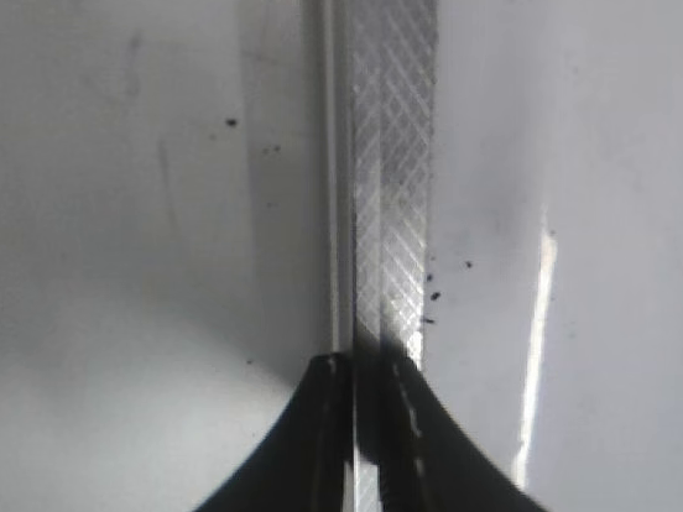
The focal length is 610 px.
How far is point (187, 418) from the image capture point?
12.4 centimetres

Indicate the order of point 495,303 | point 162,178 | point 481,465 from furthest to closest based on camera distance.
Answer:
point 495,303 > point 162,178 > point 481,465

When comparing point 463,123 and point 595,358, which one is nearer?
point 463,123

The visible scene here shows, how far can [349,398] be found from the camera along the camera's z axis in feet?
0.350

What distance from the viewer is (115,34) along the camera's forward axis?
0.317 feet

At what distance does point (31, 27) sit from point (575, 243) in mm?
109

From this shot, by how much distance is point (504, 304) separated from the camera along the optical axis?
13.1 centimetres

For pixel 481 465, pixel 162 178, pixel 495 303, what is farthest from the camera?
pixel 495 303

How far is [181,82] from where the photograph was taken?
10.2 centimetres

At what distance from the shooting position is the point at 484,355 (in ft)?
0.440

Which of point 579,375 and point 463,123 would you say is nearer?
point 463,123

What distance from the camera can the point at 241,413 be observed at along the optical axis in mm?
126

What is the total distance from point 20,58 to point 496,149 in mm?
84

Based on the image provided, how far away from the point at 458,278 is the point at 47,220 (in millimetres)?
78

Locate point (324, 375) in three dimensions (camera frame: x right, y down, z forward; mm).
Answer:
(-3, 21, 107)

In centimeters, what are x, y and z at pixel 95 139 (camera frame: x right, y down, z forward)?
(-4.1, -1.9, 10.1)

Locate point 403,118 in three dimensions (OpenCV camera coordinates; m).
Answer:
(0.011, -0.024, 0.105)

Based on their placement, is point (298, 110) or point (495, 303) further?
point (495, 303)

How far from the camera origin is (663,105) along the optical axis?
0.406 ft

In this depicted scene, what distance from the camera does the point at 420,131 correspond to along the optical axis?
0.107 m

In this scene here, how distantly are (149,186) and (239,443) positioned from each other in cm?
5.7
